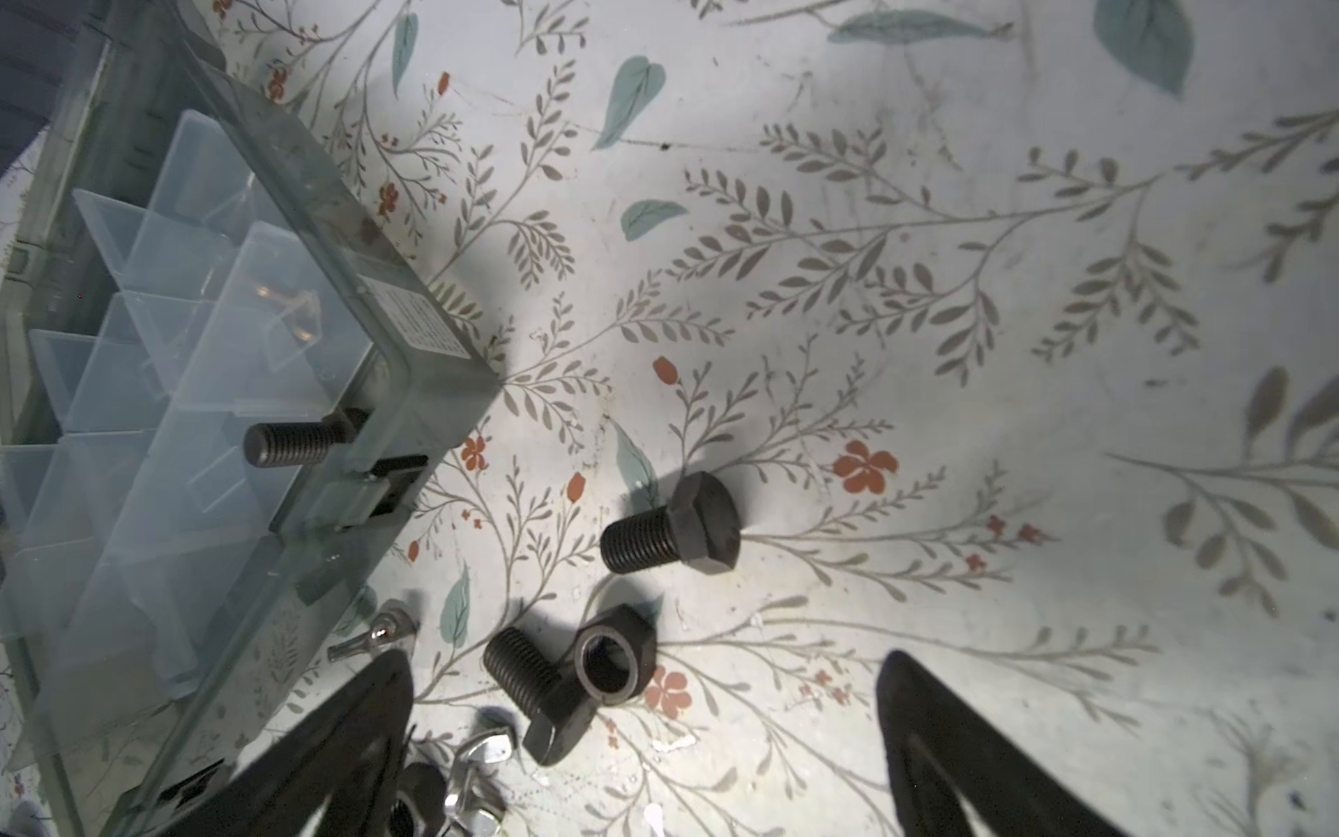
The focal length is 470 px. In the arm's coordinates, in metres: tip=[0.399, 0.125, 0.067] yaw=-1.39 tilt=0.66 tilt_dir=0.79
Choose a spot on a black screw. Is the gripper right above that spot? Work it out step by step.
Black screw: pixel (670, 533)
Where the gripper would land: (723, 599)
Error right in the picture ≈ -0.009 m
Error up in the picture ≈ 0.021 m
Picture right, in the arm's axes = (cos(yaw), sin(yaw)) = (cos(-1.39), sin(-1.39)) = (0.180, -0.984)
Picture up, in the arm's axes = (-sin(yaw), cos(yaw)) = (0.984, 0.180)
Move = error right * picture right + error up * picture up = -0.009 * (0.180, -0.984) + 0.021 * (0.984, 0.180) = (0.019, 0.013) m
New position = tip + move = (0.399, 0.125) + (0.019, 0.013) = (0.418, 0.138) m
Length of the move = sqrt(0.019^2 + 0.013^2) = 0.023 m
Lined up (within 0.02 m)? 0.023 >= 0.02, so no
